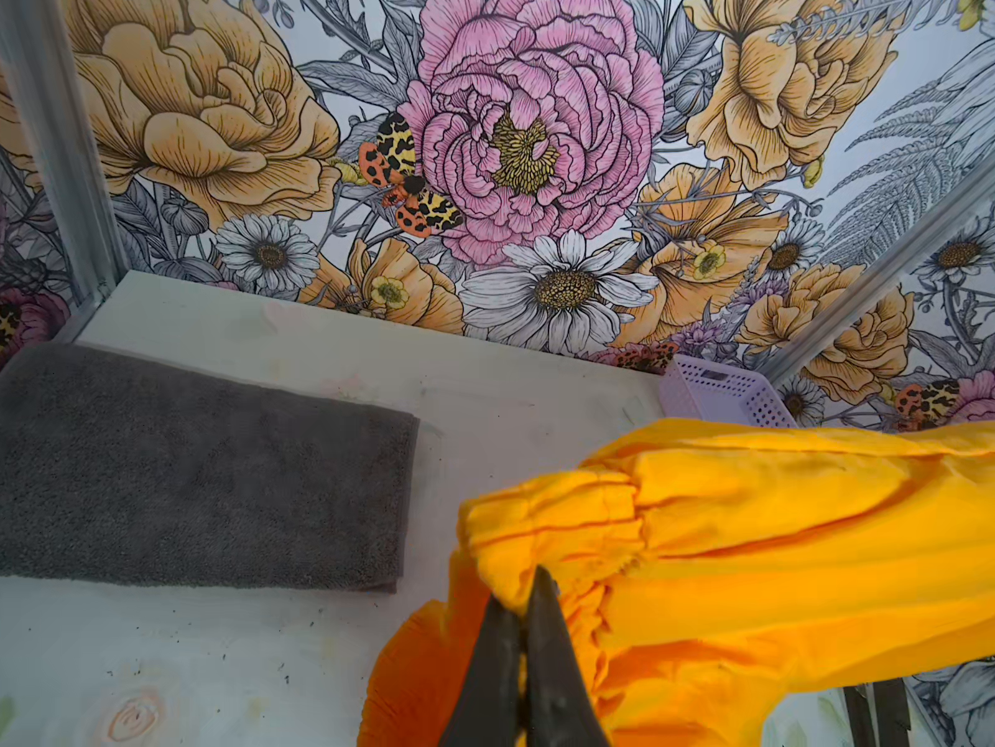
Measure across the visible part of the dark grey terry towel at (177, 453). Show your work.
Physical size ≈ 21.3 cm
Edges: (168, 584), (184, 370)
Size in pixels = √((184 − 168)² + (584 − 370)²) = 215 px
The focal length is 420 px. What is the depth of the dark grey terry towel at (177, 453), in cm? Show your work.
Distance from the camera = focal length × physical size / size in pixels = 420 × 21.3 / 215 = 41.6 cm
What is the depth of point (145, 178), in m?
0.51
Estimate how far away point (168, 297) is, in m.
0.56
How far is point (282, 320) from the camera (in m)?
0.61
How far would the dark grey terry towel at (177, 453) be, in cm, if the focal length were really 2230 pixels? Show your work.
Distance from the camera = focal length × physical size / size in pixels = 2230 × 21.3 / 215 = 220.9 cm
